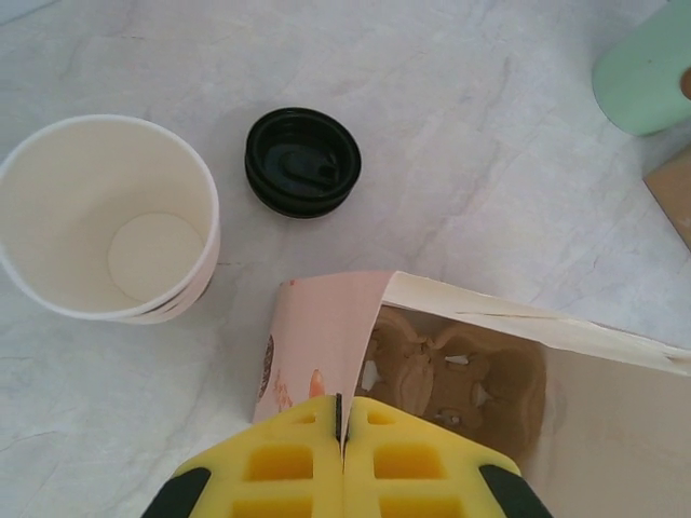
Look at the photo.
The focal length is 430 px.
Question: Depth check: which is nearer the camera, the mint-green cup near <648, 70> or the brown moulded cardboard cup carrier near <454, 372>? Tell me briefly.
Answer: The brown moulded cardboard cup carrier is closer.

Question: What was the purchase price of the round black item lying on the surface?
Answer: Cannot be determined from the photo.

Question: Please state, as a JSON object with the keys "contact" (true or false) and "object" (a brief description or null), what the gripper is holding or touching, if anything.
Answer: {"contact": true, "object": "edge of an open pink paper container"}

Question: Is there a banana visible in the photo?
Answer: No.

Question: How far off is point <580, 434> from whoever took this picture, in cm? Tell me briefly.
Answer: About 24.3 centimetres from the camera.

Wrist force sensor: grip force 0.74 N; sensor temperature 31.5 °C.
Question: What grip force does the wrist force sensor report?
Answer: 0.74 N

